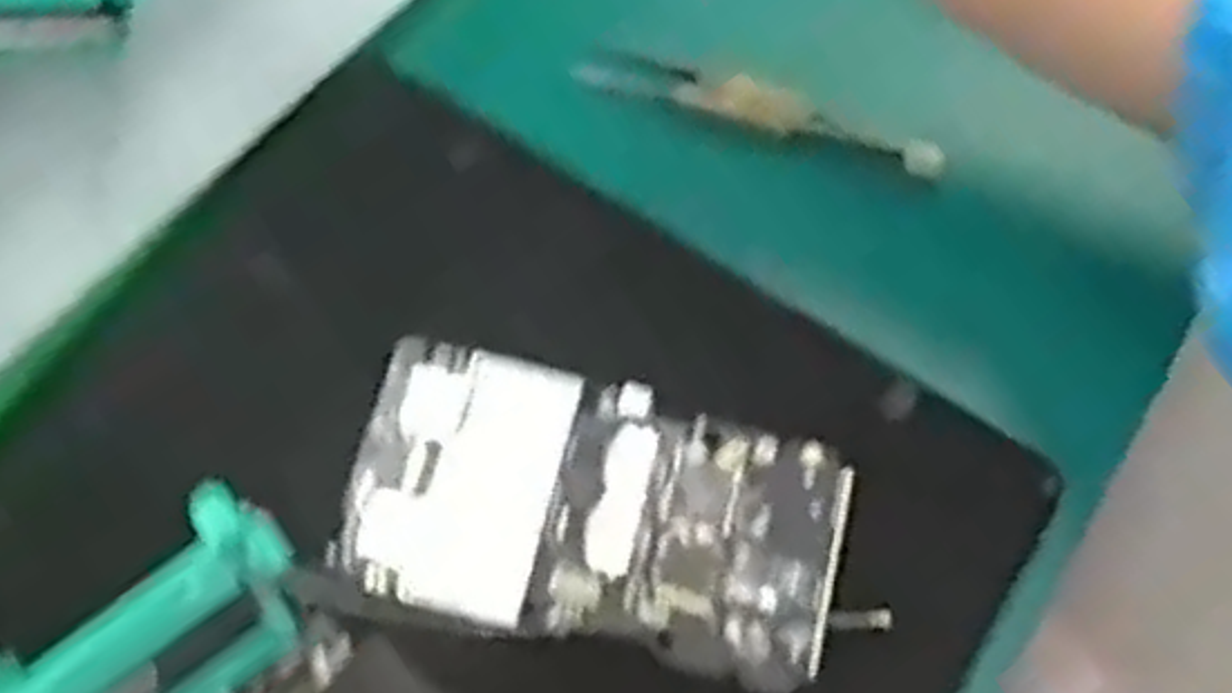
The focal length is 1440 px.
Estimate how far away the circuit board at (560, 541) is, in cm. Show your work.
Edge pixels: (352, 465), (838, 571)
Physical size parallel to the image plane ≈ 13.3 cm
Size in pixels = √((838 - 352)² + (571 - 465)²) = 497 px
Distance = focal length × physical size / size in pixels = 1440 × 13.3 / 497 = 38.5 cm
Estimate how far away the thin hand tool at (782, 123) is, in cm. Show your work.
Edge pixels: (580, 62), (947, 160)
Physical size parallel to the image plane ≈ 12.5 cm
Size in pixels = √((947 - 580)² + (160 - 62)²) = 380 px
Distance = focal length × physical size / size in pixels = 1440 × 12.5 / 380 = 47.4 cm
